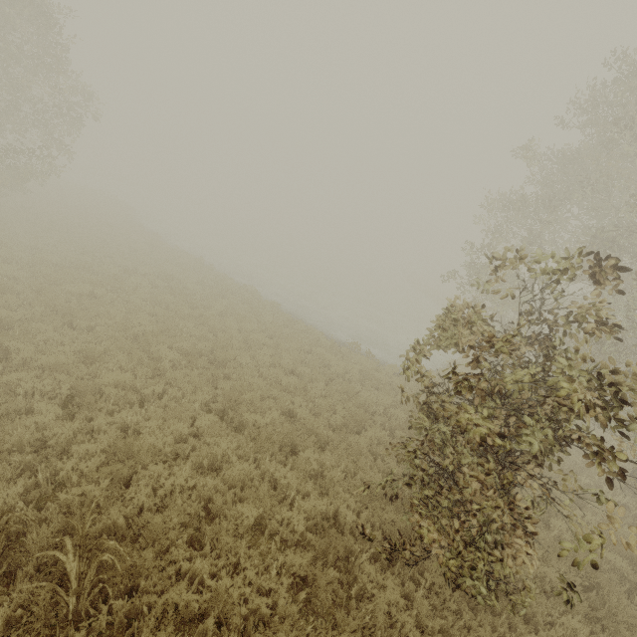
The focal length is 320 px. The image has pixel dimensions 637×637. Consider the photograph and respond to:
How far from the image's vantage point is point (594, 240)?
12.0 meters

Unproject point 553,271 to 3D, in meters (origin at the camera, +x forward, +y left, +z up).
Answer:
(3.88, -2.87, 0.58)

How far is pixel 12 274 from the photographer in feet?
38.2

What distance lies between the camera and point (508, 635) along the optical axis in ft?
17.4

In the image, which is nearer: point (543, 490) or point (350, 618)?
point (543, 490)

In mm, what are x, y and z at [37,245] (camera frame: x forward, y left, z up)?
(15258, 13470, 3505)

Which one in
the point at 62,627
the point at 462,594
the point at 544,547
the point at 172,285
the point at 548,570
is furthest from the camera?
the point at 172,285

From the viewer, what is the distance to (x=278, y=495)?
21.8 ft

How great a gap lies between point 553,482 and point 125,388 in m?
8.84

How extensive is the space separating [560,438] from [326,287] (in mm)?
28484

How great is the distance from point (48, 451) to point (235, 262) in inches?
929

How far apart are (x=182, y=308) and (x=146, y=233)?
15574mm

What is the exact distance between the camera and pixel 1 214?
59.3ft

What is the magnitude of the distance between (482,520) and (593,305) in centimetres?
314

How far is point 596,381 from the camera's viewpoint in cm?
342

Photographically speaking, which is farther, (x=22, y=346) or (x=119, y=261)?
(x=119, y=261)

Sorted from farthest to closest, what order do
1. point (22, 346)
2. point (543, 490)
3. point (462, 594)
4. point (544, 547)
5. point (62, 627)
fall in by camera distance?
point (22, 346)
point (544, 547)
point (462, 594)
point (62, 627)
point (543, 490)

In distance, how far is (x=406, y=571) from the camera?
579 cm

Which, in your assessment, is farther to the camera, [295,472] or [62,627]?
[295,472]

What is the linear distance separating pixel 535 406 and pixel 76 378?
9.63 meters

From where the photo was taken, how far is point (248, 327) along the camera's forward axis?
1376 centimetres

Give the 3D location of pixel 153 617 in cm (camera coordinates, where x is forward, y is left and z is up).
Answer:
(421, 218, -396)

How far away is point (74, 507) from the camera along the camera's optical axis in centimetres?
482
